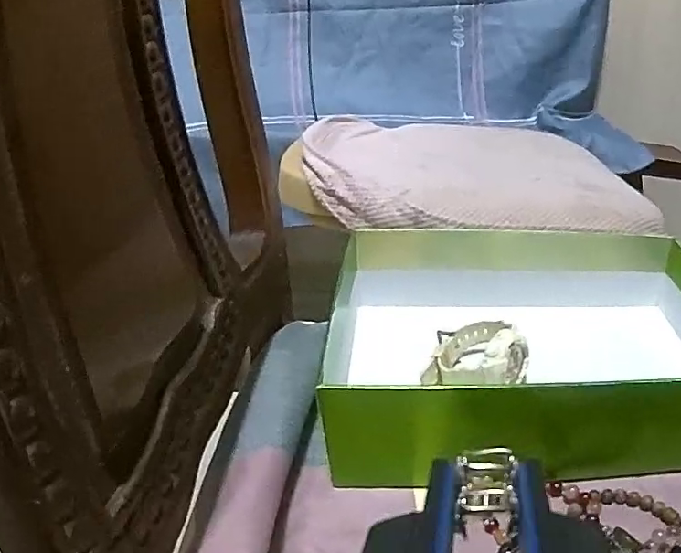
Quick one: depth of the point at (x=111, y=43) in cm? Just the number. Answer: 20.8
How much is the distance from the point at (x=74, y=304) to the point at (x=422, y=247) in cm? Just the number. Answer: 31.4
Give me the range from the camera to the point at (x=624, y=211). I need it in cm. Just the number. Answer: 47.3
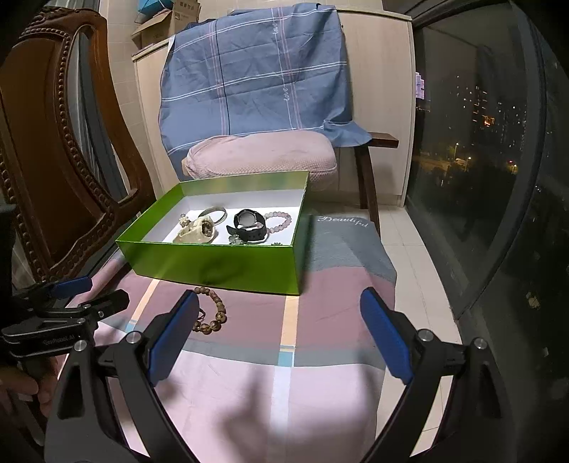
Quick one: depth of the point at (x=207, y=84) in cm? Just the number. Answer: 85.4
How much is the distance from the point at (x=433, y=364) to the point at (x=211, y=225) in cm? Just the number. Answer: 35.0
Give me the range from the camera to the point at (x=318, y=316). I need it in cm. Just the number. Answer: 21.8
